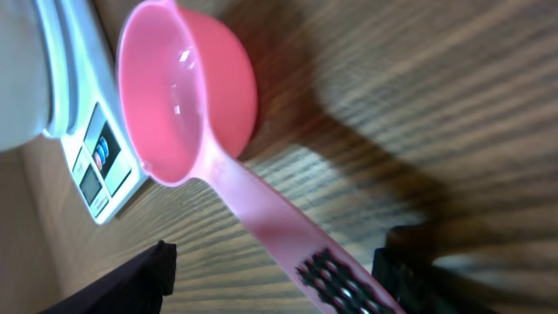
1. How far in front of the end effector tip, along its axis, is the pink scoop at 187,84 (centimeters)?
5.6cm
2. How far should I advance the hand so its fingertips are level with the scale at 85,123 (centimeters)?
14.0cm
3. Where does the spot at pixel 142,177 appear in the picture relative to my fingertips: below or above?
Above
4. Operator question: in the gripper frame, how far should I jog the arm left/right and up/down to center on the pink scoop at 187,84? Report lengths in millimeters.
Left 40mm / up 48mm
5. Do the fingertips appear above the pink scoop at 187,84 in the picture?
No
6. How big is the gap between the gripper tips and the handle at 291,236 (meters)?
0.025m
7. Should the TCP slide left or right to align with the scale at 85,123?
Left
